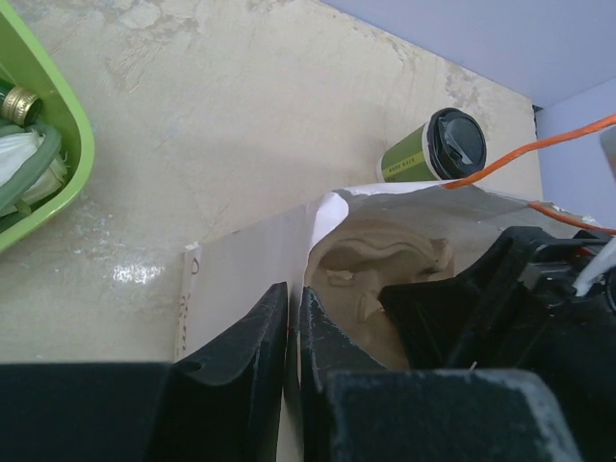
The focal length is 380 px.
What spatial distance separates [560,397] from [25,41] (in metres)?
0.375

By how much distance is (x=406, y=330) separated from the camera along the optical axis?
9.23 inches

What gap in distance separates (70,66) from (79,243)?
16.5 centimetres

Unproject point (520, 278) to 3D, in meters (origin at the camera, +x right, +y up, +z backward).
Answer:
(0.083, -0.018, -0.150)

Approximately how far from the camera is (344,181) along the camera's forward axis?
1.570 feet

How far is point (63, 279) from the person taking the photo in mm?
314

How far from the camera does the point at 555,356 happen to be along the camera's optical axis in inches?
5.93

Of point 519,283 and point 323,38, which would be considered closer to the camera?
point 519,283

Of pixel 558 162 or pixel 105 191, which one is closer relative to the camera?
pixel 105 191

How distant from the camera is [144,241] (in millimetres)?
351

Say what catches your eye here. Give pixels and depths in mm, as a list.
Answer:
- takeout coffee [412, 159]: 439 mm

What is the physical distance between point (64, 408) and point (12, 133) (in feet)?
1.113

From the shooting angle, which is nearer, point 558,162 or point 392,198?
point 392,198

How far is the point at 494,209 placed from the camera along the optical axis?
0.218m

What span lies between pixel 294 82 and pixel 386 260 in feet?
1.025

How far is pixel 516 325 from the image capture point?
0.156m

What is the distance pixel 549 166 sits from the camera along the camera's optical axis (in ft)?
2.499

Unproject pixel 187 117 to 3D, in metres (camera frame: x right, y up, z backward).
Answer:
(-0.133, 0.121, -0.390)
